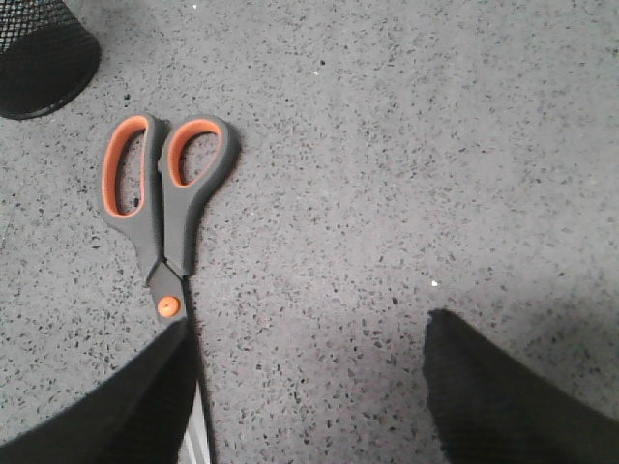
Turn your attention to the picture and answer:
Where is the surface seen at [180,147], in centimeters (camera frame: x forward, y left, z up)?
(27.0, 7.5, 4.3)

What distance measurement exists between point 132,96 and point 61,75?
0.046 meters

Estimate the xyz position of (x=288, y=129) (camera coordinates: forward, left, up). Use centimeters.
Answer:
(26.9, 1.4, 5.3)

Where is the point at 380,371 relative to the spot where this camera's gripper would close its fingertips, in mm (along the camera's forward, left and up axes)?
(86, -28, -32)

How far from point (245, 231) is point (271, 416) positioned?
0.090 m

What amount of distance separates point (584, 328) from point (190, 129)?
21.8 cm

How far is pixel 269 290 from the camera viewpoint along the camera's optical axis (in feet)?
0.749

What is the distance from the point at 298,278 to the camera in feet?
0.749

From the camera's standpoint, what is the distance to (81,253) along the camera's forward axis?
257 mm

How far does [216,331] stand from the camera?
8.83 inches

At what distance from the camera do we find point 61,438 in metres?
0.069

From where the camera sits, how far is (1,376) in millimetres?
234

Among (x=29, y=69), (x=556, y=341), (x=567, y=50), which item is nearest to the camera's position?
(x=556, y=341)

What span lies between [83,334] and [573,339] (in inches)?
8.79

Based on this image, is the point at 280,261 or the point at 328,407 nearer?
the point at 328,407

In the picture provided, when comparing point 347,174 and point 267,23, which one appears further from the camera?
point 267,23

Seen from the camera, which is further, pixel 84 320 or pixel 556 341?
pixel 84 320

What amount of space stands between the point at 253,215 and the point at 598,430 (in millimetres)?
198

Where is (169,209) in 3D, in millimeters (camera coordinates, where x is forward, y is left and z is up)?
(247, 75, 7)

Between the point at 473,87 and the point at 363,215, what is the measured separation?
3.76 inches

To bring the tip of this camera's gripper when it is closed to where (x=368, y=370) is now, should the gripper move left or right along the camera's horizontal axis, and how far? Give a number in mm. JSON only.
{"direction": "right", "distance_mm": 23}

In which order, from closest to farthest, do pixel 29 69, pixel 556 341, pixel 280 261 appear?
pixel 556 341
pixel 280 261
pixel 29 69

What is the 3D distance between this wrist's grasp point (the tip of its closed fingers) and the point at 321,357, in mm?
97

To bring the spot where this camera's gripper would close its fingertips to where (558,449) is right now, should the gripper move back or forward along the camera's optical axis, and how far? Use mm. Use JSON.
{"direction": "back", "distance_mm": 56}

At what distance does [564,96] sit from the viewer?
24.5 cm

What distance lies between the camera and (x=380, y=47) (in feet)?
0.929

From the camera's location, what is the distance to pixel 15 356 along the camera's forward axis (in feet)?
0.778
